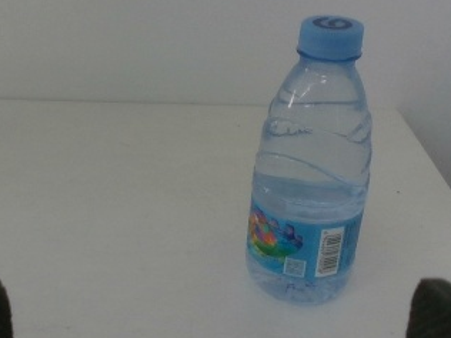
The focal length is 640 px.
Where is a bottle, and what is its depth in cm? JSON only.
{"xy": [310, 181], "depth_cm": 34.1}
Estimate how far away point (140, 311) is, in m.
0.371
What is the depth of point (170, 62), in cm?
62.7
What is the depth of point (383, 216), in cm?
47.0
